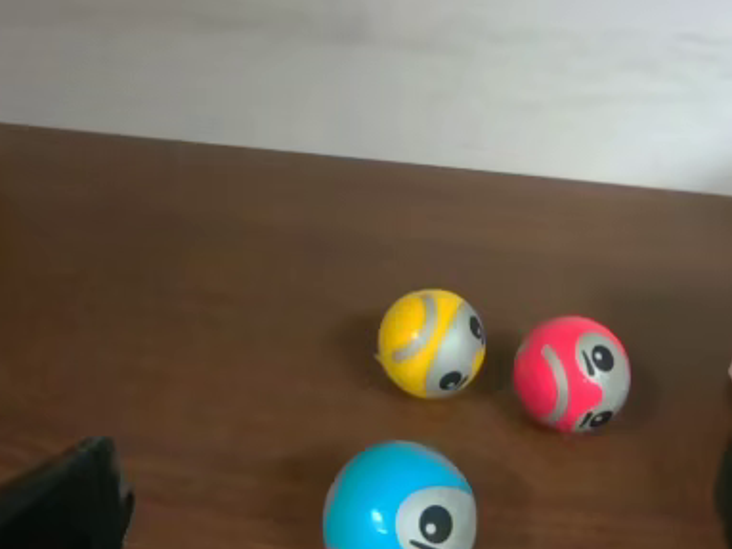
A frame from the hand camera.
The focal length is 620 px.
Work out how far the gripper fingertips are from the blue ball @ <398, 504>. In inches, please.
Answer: 5.5 inches
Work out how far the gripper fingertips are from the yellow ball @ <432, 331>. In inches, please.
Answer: 8.9 inches
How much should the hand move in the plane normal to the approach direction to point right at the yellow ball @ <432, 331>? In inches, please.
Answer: right by 0.1 inches, down by 4.3 inches
